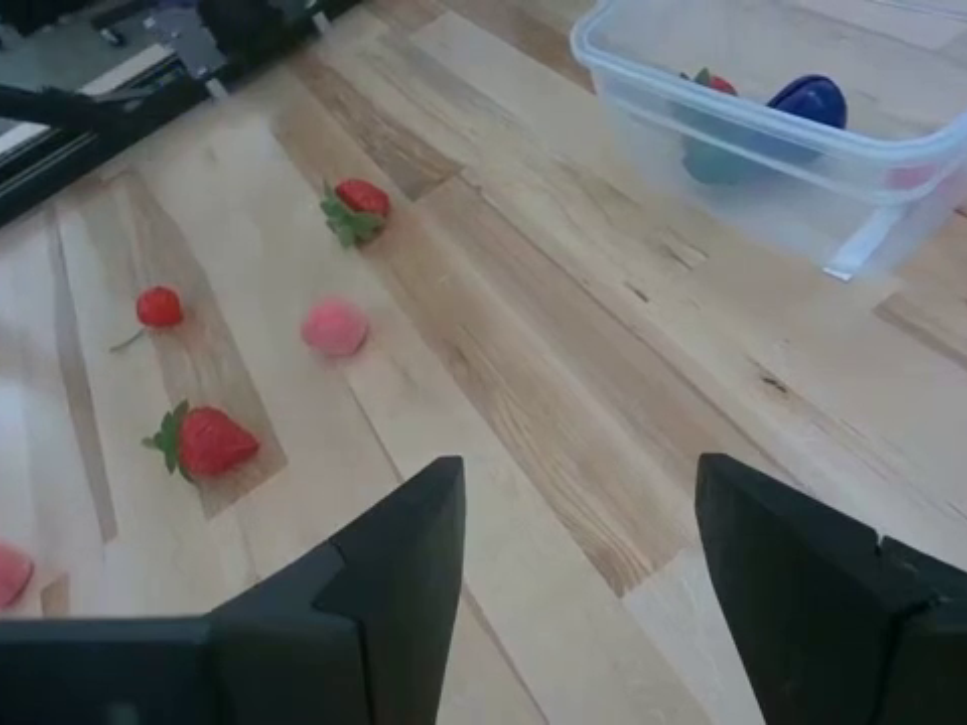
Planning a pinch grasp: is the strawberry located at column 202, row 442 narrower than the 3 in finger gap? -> yep
